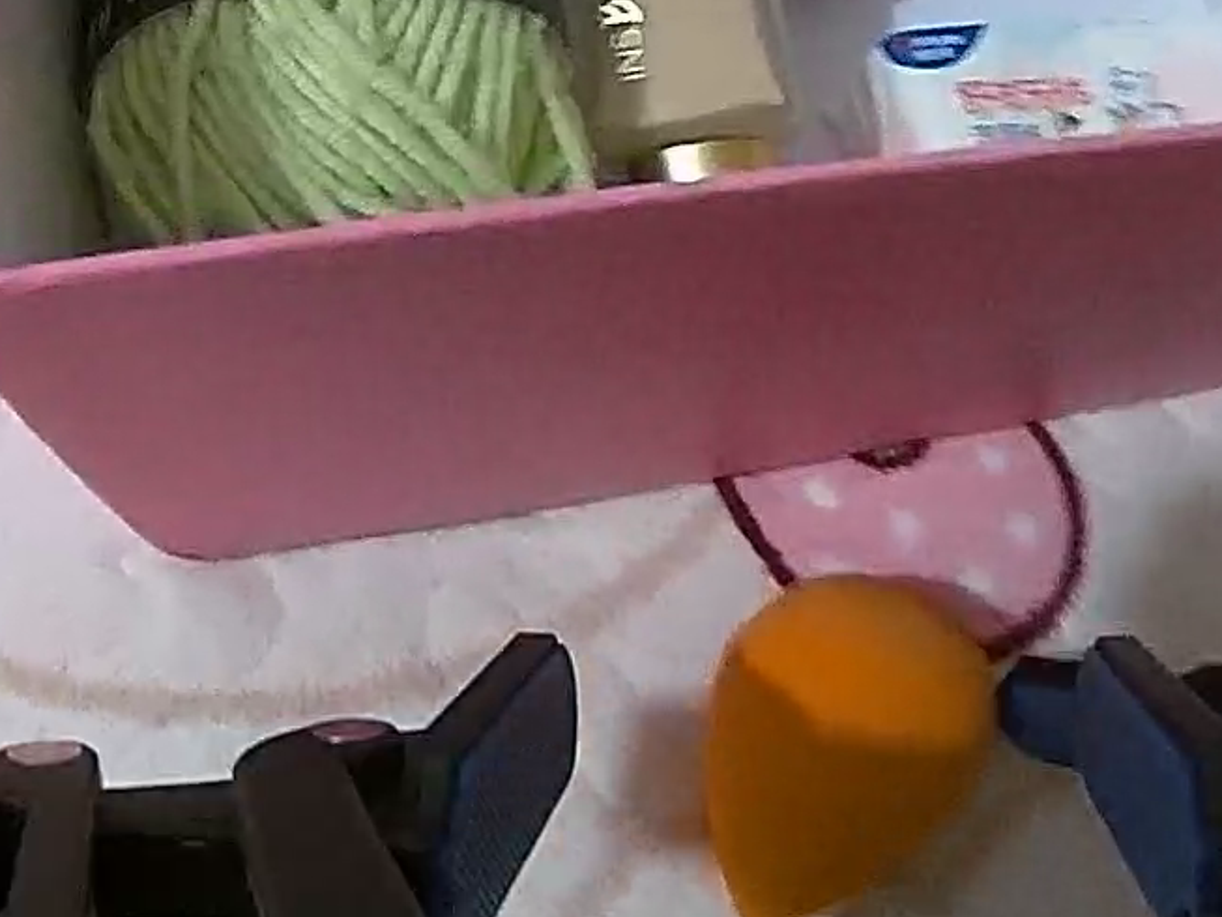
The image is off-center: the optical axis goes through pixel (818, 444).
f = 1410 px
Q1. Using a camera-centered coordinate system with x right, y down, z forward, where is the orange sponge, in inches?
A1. (0.2, 1.9, 7.4)

